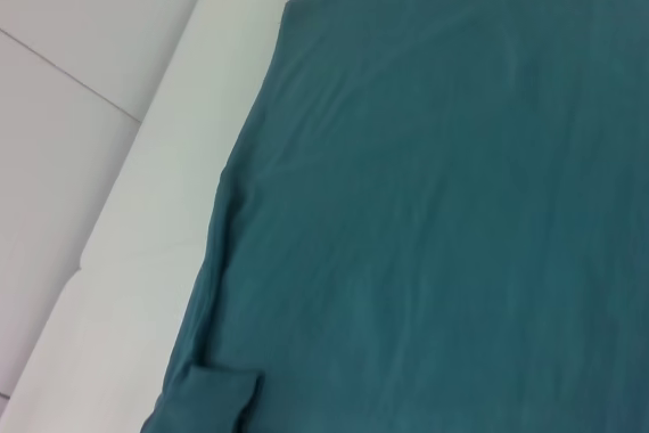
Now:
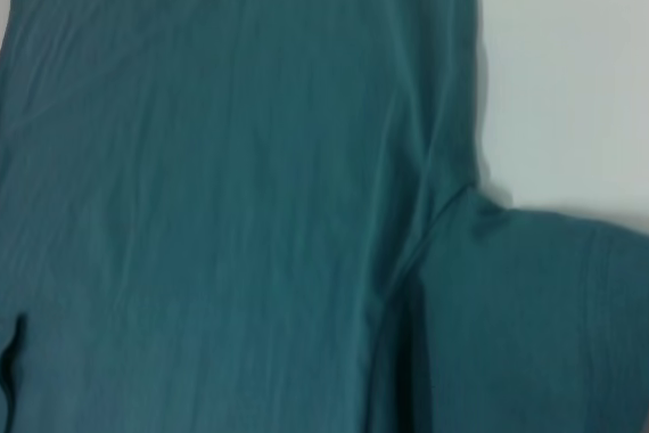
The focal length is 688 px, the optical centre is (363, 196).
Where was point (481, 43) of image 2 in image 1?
out of view
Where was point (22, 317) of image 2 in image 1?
[261, 376]
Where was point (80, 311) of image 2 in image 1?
[333, 393]
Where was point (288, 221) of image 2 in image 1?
[633, 382]
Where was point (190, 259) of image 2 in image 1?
[484, 382]
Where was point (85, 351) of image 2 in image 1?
out of view
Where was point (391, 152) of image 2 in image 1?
out of view
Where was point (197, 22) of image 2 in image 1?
[506, 116]
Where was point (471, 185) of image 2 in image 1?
out of view
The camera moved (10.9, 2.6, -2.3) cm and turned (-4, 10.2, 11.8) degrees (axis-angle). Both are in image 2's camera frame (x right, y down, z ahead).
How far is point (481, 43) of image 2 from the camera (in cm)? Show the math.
In image 1: out of view, so can't triangulate
Depth by eye ≈ 29.7 cm
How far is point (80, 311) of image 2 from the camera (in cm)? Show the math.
In image 1: (333, 393)
Lens distortion: small
With the camera's turn undone = (333, 393) rotated by (4, -10.2, -11.8) degrees = (247, 360)
Parallax in x = 247 - 80 = 167 px
Pixels from centre = 247 - 363 = -116 px
Depth = (focal length × move right - pixels from centre × move ahead) / parallax = (688 × 10.9 - (-116) × (-2.3)) / 167 = (7499.2 - 266.8) / 167 = 7232.4 / 167 = 43.3 cm
